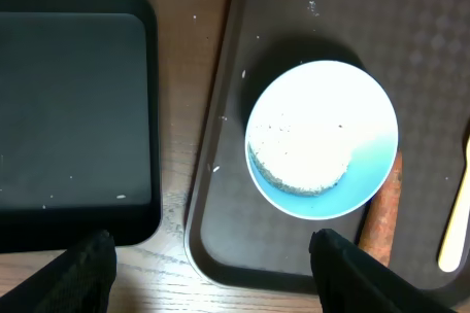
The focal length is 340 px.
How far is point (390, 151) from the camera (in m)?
0.259
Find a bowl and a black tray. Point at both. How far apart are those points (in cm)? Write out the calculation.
Bowl: at (324, 98), depth ≈ 28.1 cm
Black tray: at (19, 162), depth ≈ 26.8 cm
Difference in the image plane ≈ 25.5 cm
Depth difference = 28.1 - 26.8 = 1.3 cm
Distance = sqrt(difference in the image plane^2 + depth difference^2) = sqrt(25.5^2 + 1.3^2) = 25.5 cm
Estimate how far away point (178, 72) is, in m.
0.276
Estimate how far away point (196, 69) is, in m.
0.278
